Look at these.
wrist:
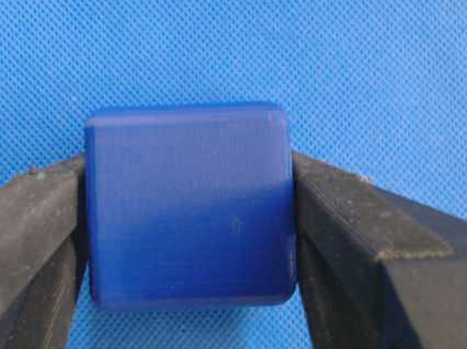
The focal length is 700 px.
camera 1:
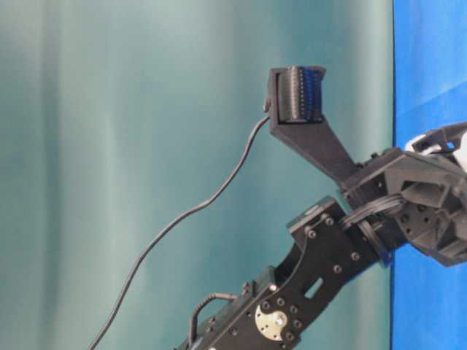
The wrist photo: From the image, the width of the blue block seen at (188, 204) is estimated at 0.041 metres.
